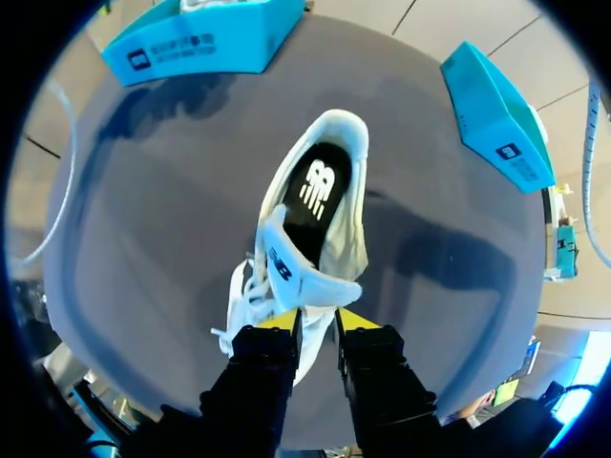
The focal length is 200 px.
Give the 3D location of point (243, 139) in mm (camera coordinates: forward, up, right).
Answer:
(233, 126, -100)

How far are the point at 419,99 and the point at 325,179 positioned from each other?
307 mm

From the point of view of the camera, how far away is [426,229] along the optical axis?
0.273 m

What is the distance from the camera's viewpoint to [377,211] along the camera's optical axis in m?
0.259

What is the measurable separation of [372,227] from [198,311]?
0.250 meters

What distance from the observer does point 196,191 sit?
0.711 feet

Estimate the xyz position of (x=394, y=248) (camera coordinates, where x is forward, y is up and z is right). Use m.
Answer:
(0.260, -0.019, 0.102)

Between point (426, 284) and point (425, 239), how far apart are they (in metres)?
0.068

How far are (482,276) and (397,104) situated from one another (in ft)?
1.204

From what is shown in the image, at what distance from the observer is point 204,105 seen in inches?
8.82

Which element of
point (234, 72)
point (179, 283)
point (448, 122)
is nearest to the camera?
point (179, 283)

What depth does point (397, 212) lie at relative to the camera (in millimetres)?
265

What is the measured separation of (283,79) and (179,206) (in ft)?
0.816

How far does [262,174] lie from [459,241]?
0.330 m

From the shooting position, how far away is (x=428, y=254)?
0.271m

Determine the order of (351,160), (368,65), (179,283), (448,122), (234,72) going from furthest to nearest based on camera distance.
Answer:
(448,122) → (368,65) → (234,72) → (179,283) → (351,160)

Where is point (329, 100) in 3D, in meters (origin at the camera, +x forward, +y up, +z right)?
(0.261, 0.207, 0.016)

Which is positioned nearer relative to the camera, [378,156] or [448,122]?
[378,156]

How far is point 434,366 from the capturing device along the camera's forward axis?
0.263 metres

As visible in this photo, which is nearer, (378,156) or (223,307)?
(223,307)

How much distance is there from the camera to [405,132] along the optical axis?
0.927ft

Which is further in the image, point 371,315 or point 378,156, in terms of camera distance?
point 378,156

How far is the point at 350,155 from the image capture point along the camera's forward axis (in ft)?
0.520
